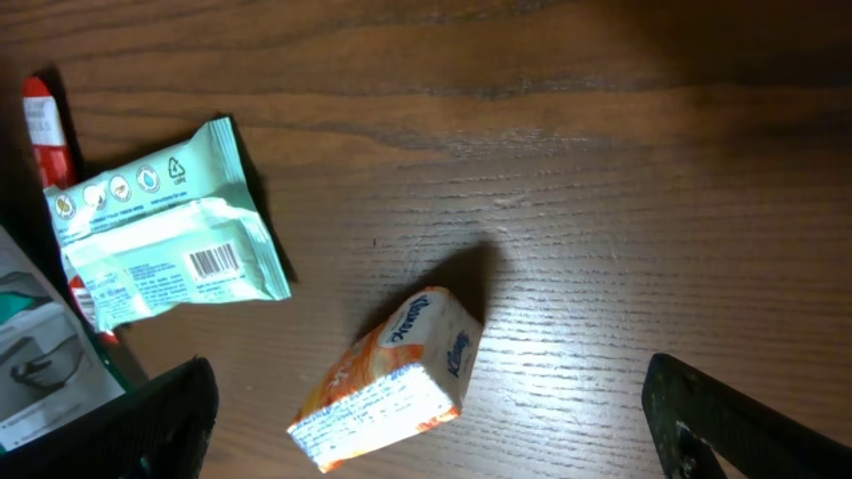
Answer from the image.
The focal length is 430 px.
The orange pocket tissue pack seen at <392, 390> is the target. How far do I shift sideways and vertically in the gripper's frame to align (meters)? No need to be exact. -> Left 0.01 meters and down 0.03 meters
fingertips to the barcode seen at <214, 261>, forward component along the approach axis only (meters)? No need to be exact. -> Around 0.11 meters
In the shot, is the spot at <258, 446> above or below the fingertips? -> Below
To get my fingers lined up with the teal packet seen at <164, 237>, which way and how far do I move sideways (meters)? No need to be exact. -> Left 0.12 meters
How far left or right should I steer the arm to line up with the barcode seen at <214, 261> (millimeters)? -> Left 98 millimeters
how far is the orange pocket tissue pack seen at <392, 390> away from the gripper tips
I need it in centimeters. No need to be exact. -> Around 5 centimeters
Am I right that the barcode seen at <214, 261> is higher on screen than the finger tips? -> Yes
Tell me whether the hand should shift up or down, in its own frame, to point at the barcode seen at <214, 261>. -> Down
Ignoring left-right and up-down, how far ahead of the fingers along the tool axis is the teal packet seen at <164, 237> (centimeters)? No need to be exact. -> Around 11 centimeters
